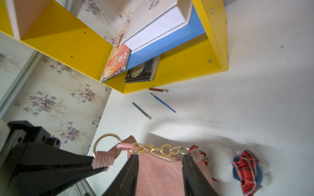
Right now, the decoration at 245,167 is 16.5 centimetres from the gripper tips.
